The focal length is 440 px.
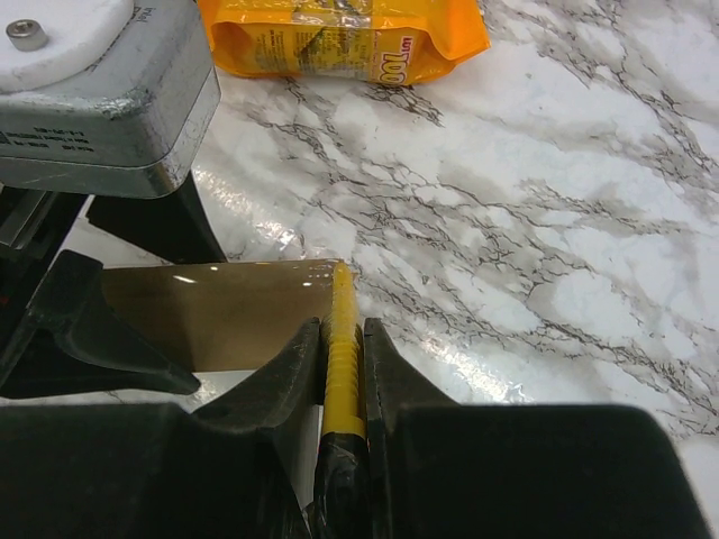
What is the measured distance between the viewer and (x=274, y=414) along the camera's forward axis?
73 mm

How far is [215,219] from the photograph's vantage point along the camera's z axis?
1.050 feet

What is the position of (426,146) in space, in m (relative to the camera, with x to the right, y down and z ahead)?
(0.048, -0.094, 0.330)

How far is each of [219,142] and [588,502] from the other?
1.122 ft

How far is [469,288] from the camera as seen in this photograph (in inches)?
12.35

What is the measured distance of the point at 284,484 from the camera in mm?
68

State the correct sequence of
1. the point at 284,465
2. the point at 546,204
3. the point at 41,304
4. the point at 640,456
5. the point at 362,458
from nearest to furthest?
the point at 640,456 → the point at 284,465 → the point at 362,458 → the point at 41,304 → the point at 546,204

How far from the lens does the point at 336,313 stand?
0.477ft

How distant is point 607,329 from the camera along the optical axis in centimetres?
31.0

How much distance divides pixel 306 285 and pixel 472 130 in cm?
19.6

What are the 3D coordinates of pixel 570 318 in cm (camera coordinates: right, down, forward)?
(14.7, 3.3, 31.1)

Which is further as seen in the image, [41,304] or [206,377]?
[206,377]

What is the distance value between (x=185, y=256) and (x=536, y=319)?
23.3 centimetres

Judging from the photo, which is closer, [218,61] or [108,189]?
[108,189]

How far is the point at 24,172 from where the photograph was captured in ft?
0.31

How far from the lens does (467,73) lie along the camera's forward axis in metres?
0.34

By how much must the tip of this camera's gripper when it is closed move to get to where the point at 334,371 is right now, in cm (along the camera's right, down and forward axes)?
(-0.1, 0.5, -3.8)

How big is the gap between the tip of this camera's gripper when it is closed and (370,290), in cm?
16.4

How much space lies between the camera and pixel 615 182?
1.074 ft

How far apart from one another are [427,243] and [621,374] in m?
0.16

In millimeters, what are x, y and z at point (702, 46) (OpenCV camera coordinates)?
(270, -179, 346)

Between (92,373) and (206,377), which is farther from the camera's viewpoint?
(206,377)

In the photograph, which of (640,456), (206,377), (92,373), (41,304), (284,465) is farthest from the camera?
(206,377)

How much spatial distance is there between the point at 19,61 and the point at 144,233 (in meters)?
0.15

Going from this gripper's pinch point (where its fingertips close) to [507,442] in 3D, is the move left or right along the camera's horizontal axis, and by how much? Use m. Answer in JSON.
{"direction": "right", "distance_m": 0.017}

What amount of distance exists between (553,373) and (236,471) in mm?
298

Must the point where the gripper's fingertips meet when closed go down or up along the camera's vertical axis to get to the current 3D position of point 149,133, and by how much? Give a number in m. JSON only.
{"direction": "up", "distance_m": 0.046}
